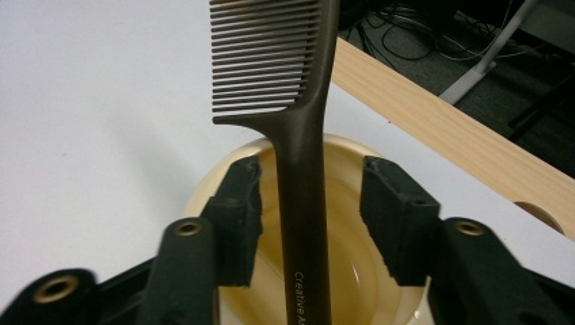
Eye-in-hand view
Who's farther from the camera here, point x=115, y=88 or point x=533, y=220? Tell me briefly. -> Point x=115, y=88 is farther.
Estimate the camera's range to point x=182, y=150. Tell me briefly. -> Roughly 0.235 meters from the viewpoint.
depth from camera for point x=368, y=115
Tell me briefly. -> Close to 0.275 meters.
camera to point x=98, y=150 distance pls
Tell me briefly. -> Estimated at 0.229 meters.
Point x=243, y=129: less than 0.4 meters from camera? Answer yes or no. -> Yes
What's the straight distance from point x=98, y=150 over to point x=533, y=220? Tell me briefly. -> approx 0.338 meters
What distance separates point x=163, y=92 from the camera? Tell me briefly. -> Approximately 0.271 meters.
